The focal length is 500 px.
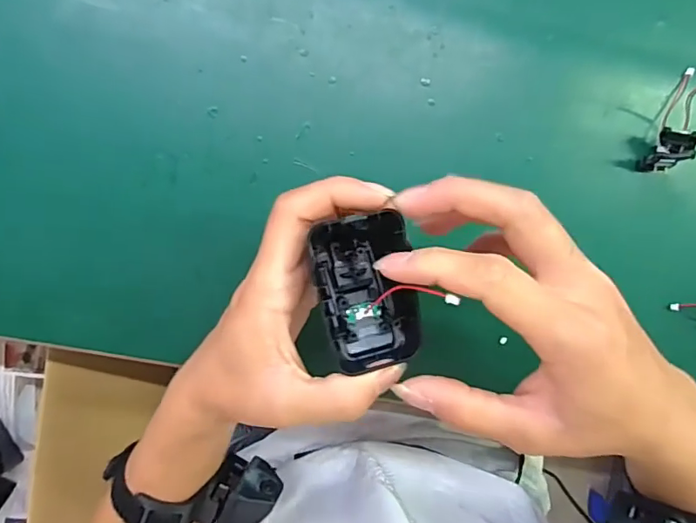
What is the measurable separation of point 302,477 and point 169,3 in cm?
34.2

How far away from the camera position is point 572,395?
0.20m

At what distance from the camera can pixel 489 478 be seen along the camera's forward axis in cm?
39.2

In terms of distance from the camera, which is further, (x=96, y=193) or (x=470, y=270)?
(x=96, y=193)

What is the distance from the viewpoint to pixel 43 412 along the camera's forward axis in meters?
0.43

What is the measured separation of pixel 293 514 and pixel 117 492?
138 millimetres

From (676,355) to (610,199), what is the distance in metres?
0.12

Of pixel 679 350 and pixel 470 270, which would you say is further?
pixel 679 350

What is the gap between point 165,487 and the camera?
28.8cm

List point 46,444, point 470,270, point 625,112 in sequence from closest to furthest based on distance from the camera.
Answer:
point 470,270 < point 625,112 < point 46,444

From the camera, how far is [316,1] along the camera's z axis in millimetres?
303

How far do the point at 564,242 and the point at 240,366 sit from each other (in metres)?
0.15

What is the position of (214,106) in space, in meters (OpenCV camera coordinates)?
(-0.079, -0.091, 0.304)

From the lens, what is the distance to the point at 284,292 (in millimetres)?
221

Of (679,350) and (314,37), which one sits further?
(679,350)

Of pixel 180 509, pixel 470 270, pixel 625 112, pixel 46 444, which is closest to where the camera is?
pixel 470 270

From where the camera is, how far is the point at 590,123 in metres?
0.33

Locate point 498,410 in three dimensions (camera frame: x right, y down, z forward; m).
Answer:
(0.065, 0.064, 0.214)

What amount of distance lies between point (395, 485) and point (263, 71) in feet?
0.96

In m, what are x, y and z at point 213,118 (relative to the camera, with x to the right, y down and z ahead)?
(-0.080, -0.085, 0.305)

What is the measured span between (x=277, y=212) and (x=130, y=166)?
13.8cm

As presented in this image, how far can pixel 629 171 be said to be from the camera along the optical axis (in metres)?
0.33

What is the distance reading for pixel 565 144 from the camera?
326 millimetres
